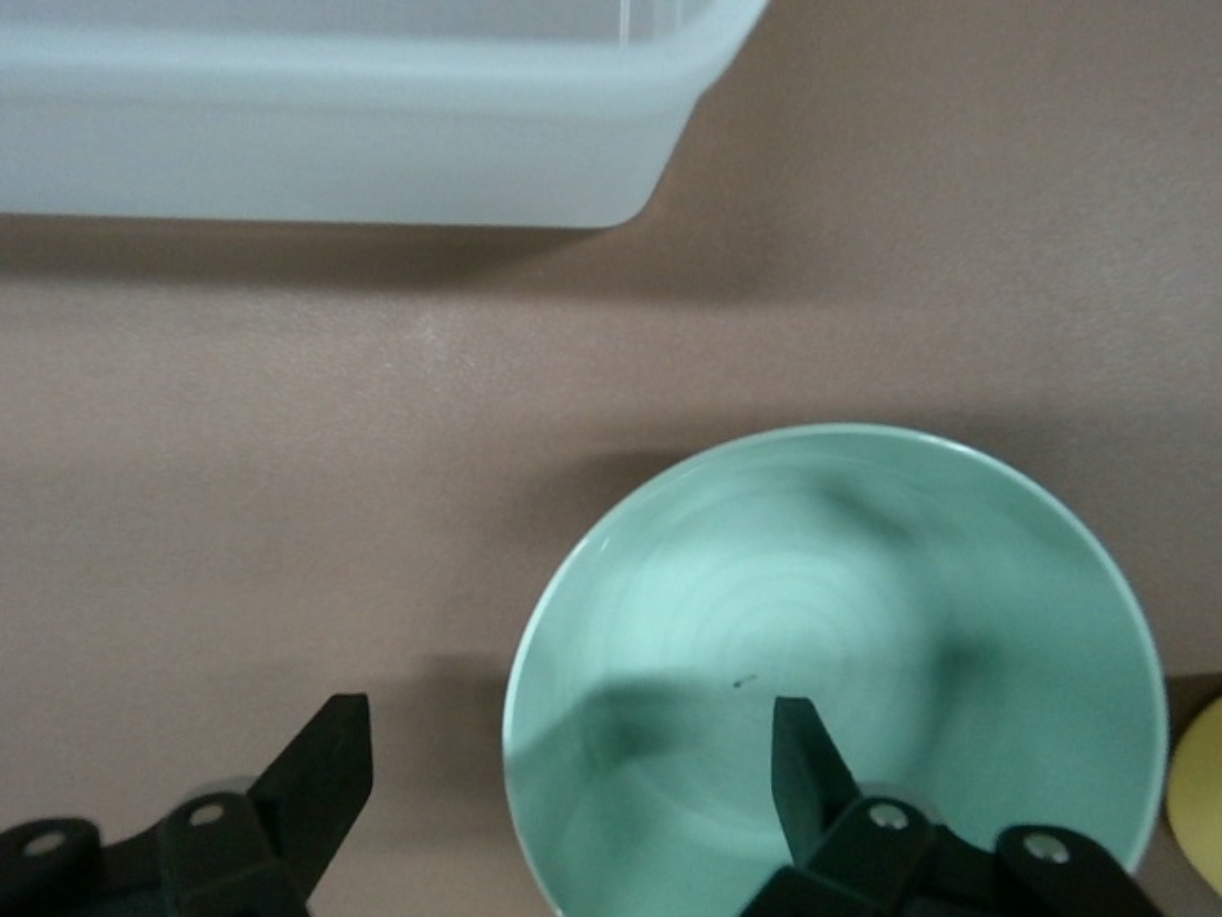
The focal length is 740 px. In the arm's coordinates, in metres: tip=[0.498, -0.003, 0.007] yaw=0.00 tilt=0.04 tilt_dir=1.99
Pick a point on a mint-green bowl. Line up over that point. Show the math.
Mint-green bowl: at (881, 574)
Spot straight below the gripper: (570, 746)
Offset right in the picture: about 0.073 m
Offset up in the picture: about 0.035 m
Picture right, in the arm's axes = (cos(yaw), sin(yaw)) = (cos(0.00), sin(0.00)) = (1.000, 0.000)
Picture up, in the arm's axes = (-sin(yaw), cos(yaw)) = (0.000, 1.000)
Move = offset right * picture right + offset up * picture up = 0.073 * (1.000, 0.000) + 0.035 * (0.000, 1.000) = (0.073, 0.035) m
Target = tip + move = (0.498, -0.003) + (0.073, 0.035) = (0.571, 0.032) m
Length of the move = sqrt(0.073^2 + 0.035^2) = 0.081 m
Lined up before the move (within 0.02 m)? 0.081 >= 0.02, so no
